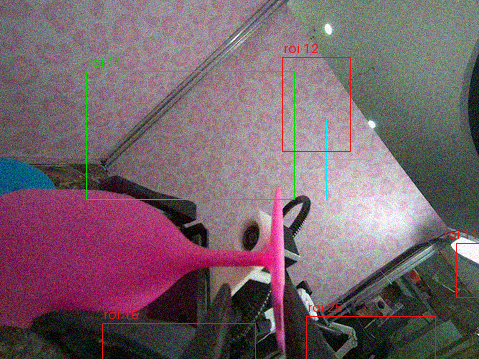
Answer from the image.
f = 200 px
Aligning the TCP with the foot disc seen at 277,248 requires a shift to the right.
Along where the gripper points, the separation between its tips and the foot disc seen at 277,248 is 1.9cm.
